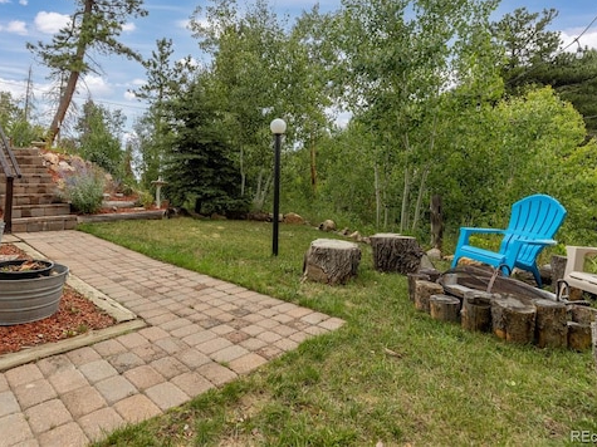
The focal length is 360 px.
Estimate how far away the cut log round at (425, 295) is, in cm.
291.0
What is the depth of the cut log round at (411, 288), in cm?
321.2
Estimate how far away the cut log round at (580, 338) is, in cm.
229.8
